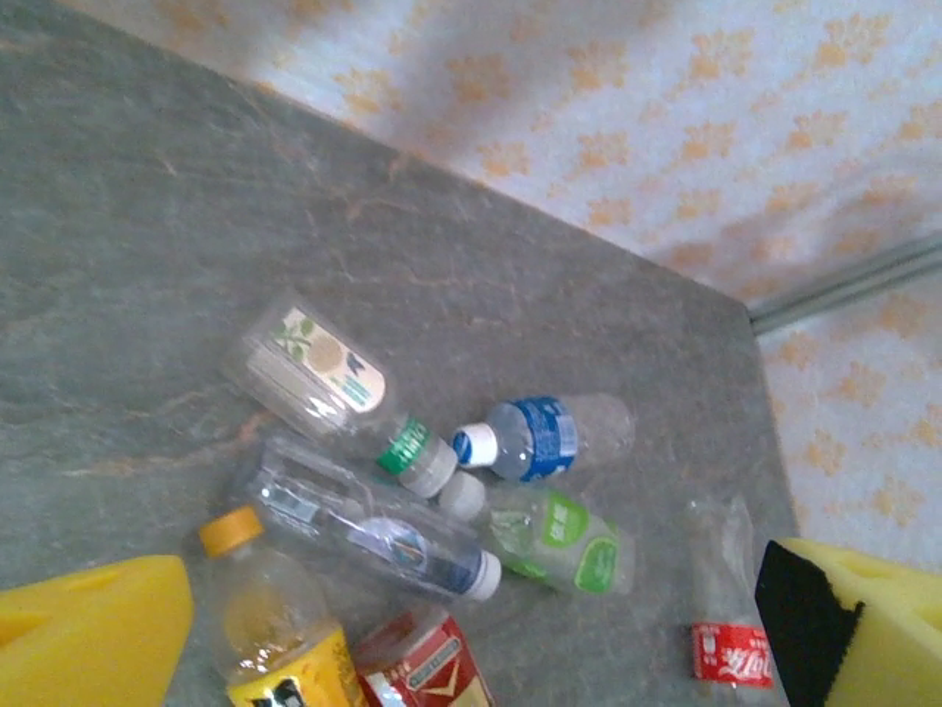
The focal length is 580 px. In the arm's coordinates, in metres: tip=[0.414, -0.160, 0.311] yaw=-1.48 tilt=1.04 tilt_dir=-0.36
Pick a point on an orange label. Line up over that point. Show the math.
Orange label: at (318, 678)
Spot straight below the gripper: (153, 608)
Offset right in the image ≈ 0.072 m
Offset up in the image ≈ -0.032 m
Image right, in the arm's axes = (cos(yaw), sin(yaw)) = (cos(-1.48), sin(-1.48)) = (0.091, -0.996)
Image up, in the arm's axes = (-sin(yaw), cos(yaw)) = (0.996, 0.091)
Move = offset right × image right + offset up × image up = 0.072 × (0.091, -0.996) + (-0.032) × (0.996, 0.091) = (-0.025, -0.075) m
Target = tip + move = (0.414, -0.160) + (-0.025, -0.075) = (0.389, -0.235) m
Length of the move = √((-0.025)² + (-0.075)²) = 0.079 m
Lined up before the move (within 0.02 m)? 0.079 ≥ 0.02, so no
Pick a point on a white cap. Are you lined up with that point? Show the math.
White cap: at (476, 448)
Spot straight below the gripper: (153, 608)
Offset right in the image ≈ 0.181 m
Offset up in the image ≈ 0.107 m
Image right, in the arm's axes = (cos(yaw), sin(yaw)) = (cos(-1.48), sin(-1.48)) = (0.091, -0.996)
Image up, in the arm's axes = (-sin(yaw), cos(yaw)) = (0.996, 0.091)
Move = offset right × image right + offset up × image up = 0.181 × (0.091, -0.996) + 0.107 × (0.996, 0.091) = (0.123, -0.171) m
Target = tip + move = (0.414, -0.160) + (0.123, -0.171) = (0.537, -0.331) m
Length of the move = √(0.123² + (-0.171)²) = 0.211 m
Lined up (within 0.02 m)? 0.211 ≥ 0.02, so no
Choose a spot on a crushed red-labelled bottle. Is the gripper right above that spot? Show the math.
Crushed red-labelled bottle: at (414, 662)
Spot straight below the gripper: (153, 608)
Offset right in the image ≈ 0.124 m
Offset up in the image ≈ -0.026 m
Image right, in the arm's axes = (cos(yaw), sin(yaw)) = (cos(-1.48), sin(-1.48)) = (0.091, -0.996)
Image up, in the arm's axes = (-sin(yaw), cos(yaw)) = (0.996, 0.091)
Move = offset right × image right + offset up × image up = 0.124 × (0.091, -0.996) + (-0.026) × (0.996, 0.091) = (-0.015, -0.126) m
Target = tip + move = (0.414, -0.160) + (-0.015, -0.126) = (0.399, -0.286) m
Length of the move = √((-0.015)² + (-0.126)²) = 0.127 m
Lined up (within 0.02 m)? 0.127 ≥ 0.02, so no
